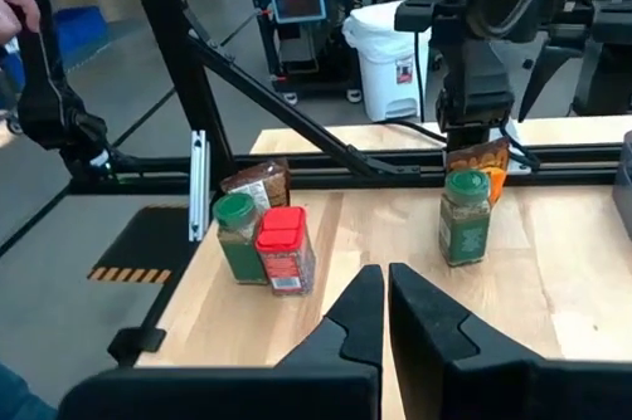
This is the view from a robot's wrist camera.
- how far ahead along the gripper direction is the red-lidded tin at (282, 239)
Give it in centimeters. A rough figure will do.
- 28 cm
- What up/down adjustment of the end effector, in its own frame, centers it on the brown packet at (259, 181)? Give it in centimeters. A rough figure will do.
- down: 8 cm
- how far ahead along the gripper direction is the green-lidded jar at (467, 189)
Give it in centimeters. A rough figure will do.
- 29 cm
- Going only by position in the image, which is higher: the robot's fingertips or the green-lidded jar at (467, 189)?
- the green-lidded jar at (467, 189)
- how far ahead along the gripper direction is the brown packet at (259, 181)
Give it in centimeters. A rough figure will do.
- 35 cm
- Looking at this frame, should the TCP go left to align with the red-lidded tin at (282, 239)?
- yes
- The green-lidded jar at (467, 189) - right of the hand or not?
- yes
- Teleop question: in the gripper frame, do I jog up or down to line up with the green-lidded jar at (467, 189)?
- down
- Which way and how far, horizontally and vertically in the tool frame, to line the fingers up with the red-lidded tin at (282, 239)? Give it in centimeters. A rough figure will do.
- left: 7 cm, down: 12 cm
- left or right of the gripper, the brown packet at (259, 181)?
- left
